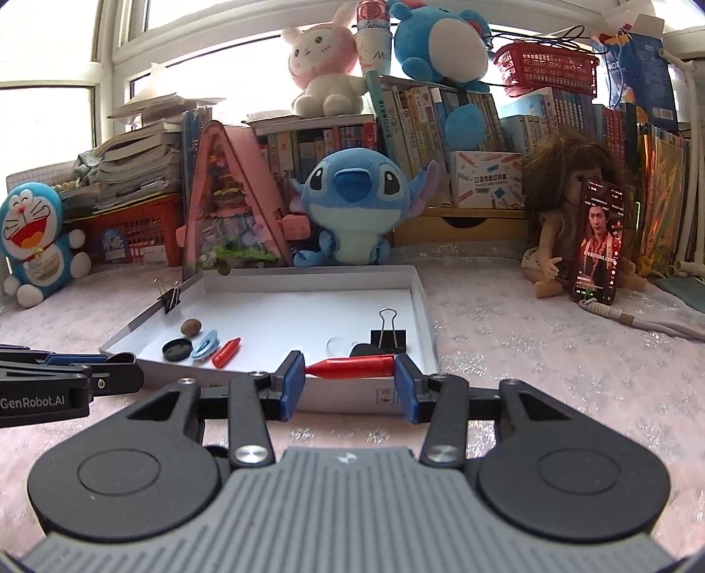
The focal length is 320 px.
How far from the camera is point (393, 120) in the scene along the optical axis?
20.70 inches

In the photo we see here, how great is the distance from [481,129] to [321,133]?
0.895 ft

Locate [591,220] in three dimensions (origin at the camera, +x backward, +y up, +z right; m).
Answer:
(-0.344, 0.081, 0.325)

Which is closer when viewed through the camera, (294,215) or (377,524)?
(377,524)

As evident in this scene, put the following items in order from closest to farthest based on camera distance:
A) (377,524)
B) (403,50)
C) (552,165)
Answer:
(377,524) → (552,165) → (403,50)

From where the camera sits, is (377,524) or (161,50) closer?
(377,524)

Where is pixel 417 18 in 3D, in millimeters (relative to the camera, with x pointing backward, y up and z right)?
(-440, 470, 125)

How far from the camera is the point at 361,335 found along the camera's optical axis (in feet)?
1.066

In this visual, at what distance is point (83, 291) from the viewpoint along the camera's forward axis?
471 millimetres

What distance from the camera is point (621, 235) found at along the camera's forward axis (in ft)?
1.098

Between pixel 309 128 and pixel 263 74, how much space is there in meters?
0.286

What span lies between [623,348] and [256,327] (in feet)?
1.323

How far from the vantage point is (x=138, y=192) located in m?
0.493

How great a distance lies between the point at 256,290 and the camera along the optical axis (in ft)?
1.454

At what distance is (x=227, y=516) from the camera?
0.128 ft

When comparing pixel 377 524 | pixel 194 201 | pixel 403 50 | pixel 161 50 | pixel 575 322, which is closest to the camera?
pixel 377 524

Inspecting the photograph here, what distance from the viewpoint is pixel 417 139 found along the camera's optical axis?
1.760ft

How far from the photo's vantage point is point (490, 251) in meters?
0.494

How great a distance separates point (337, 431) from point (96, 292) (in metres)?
0.521

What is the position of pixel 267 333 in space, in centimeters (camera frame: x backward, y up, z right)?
(-33.7, -5.5, -8.5)

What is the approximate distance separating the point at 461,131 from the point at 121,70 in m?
0.931

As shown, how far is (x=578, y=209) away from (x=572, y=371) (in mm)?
263

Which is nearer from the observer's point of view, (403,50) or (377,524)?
(377,524)
